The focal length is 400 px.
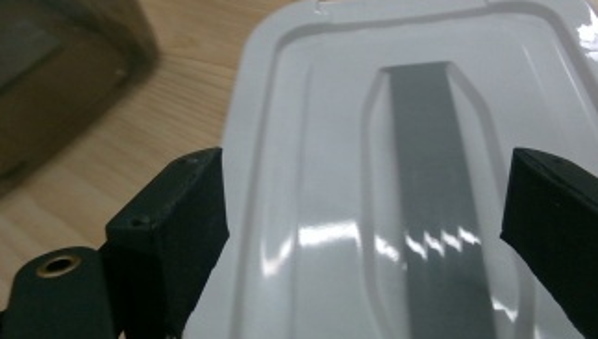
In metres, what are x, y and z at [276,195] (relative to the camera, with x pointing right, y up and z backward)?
(-0.009, -0.010, -0.165)

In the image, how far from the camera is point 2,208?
0.197m

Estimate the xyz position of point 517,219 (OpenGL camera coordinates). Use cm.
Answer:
(5.0, -1.1, -8.8)

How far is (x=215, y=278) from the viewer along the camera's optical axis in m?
0.146

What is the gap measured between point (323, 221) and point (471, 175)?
6.1cm

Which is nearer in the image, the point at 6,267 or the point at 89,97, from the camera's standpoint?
the point at 6,267

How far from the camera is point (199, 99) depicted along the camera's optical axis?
0.208 m

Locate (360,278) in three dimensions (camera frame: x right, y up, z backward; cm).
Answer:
(2.2, -3.8, -14.1)

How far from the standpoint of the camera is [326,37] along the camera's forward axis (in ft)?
0.670

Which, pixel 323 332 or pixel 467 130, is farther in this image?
pixel 467 130

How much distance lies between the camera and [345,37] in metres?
0.202

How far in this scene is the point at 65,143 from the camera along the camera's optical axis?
0.210m

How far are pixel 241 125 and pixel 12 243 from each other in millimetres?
111

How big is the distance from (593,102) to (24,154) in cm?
26.3

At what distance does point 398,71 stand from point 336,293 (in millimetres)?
107

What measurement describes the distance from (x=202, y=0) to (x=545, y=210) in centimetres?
23.7

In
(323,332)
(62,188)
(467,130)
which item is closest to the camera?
(323,332)

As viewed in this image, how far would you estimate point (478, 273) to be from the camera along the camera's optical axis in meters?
0.134

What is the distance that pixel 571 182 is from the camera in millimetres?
73

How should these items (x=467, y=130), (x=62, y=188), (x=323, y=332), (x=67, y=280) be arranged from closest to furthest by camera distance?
1. (x=67, y=280)
2. (x=323, y=332)
3. (x=467, y=130)
4. (x=62, y=188)

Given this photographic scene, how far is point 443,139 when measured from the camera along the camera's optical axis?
0.163m

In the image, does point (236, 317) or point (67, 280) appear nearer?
point (67, 280)

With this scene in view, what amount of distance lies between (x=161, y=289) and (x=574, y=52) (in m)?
0.191
